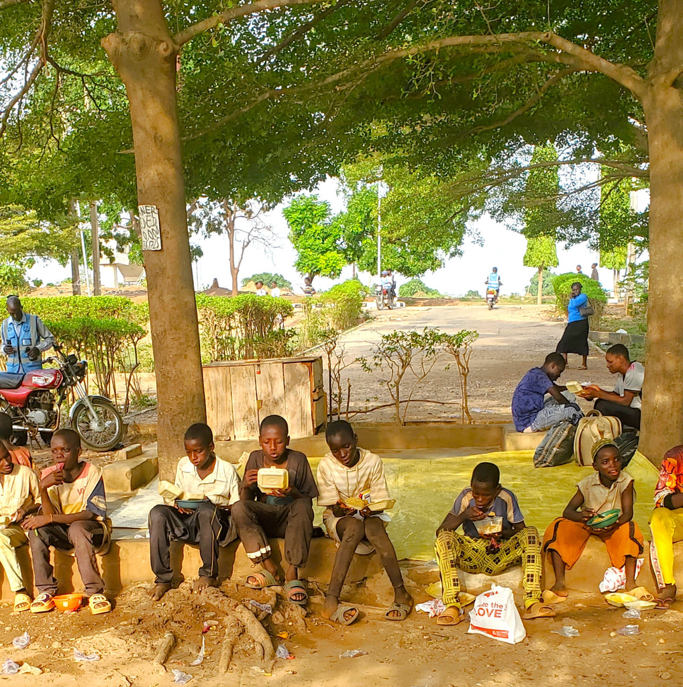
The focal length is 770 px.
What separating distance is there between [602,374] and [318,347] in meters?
6.14

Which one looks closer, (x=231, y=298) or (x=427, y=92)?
(x=427, y=92)

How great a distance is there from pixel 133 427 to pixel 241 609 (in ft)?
16.8

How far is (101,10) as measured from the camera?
28.0ft

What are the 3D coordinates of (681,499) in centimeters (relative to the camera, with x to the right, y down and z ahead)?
(198, 91, 448)

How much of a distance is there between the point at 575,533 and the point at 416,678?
1448mm

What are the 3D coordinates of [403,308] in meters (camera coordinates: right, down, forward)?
(3.16, -1.79, 39.00)

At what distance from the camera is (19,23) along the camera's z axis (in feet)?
27.3

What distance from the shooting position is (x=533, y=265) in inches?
1721

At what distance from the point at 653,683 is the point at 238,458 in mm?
4675

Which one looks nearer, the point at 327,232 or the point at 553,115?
the point at 553,115

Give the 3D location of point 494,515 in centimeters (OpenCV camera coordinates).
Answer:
(89, 101, 448)

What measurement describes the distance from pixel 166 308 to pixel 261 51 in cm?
374

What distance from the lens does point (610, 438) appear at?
6379 mm

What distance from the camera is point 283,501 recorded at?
15.9 feet

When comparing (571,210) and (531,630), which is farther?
(571,210)

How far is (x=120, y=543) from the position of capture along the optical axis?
195 inches

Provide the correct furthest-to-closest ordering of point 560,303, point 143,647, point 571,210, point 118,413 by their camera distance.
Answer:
1. point 560,303
2. point 571,210
3. point 118,413
4. point 143,647

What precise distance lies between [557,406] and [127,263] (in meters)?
69.5

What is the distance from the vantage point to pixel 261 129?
7.74 meters

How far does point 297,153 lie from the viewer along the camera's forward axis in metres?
8.38

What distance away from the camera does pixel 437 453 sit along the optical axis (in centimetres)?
757

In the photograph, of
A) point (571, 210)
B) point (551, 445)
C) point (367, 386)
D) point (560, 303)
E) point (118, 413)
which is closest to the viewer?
point (551, 445)
